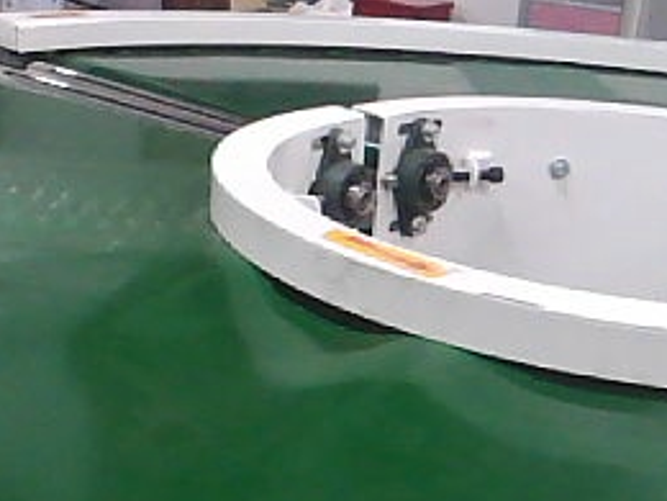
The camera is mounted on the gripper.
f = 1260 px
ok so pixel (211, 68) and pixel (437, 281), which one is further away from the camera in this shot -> pixel (211, 68)
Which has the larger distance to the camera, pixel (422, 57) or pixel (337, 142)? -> pixel (422, 57)
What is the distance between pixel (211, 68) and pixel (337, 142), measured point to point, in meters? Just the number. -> 0.456
